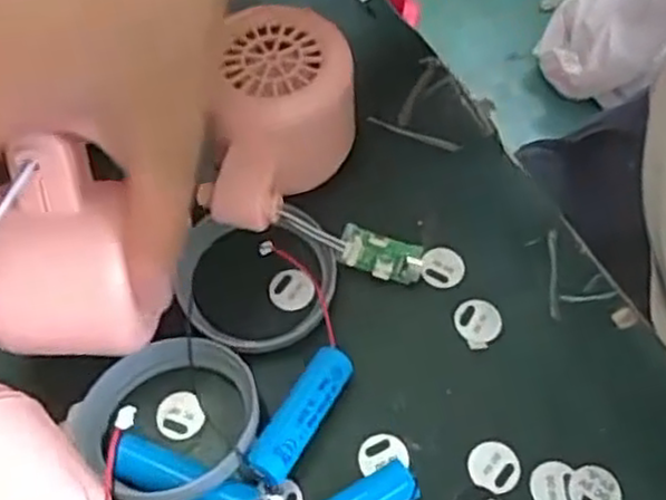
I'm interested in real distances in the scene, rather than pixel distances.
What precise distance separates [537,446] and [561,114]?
110.7 centimetres

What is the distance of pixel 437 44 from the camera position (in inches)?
62.04

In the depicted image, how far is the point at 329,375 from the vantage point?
0.851 feet

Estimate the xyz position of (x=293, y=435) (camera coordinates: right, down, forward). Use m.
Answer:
(-0.012, 0.059, 0.247)

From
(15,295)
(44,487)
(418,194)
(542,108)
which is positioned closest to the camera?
(44,487)

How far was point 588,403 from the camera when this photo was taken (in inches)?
10.55

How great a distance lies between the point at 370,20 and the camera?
14.06 inches

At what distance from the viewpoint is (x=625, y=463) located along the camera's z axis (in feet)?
0.84

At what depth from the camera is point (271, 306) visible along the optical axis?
29.1cm

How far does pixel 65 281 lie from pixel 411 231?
0.13 metres

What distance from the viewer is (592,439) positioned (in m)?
0.26

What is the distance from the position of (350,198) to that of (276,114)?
5.5cm

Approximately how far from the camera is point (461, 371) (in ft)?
0.90

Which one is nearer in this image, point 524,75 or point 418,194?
point 418,194

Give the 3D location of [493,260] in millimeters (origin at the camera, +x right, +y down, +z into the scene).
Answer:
(61, 4, 295)

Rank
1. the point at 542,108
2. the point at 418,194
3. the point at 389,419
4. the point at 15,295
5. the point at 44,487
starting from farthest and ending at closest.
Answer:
1. the point at 542,108
2. the point at 418,194
3. the point at 389,419
4. the point at 15,295
5. the point at 44,487

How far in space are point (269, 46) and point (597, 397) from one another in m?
0.17

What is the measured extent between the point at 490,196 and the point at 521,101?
104.9 centimetres

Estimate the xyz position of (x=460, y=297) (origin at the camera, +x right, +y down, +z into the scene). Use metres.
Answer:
(0.047, 0.018, 0.288)

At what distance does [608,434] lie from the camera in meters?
0.26

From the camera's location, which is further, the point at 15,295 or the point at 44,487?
the point at 15,295

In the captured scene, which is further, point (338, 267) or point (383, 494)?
point (338, 267)

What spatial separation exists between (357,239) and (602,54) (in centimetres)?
105.3
